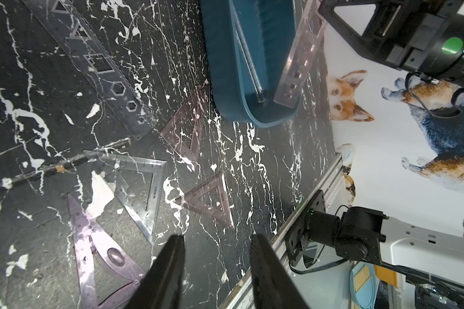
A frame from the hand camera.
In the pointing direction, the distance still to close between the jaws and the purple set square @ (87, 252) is 6 cm.
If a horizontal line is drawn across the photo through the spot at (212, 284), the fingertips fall above it.
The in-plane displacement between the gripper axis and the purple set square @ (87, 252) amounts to 12 cm left and 9 cm down.
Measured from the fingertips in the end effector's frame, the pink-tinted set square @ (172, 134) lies 6 cm left, 4 cm down and 16 cm forward.
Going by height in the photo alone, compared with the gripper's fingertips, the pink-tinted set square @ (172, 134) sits higher.
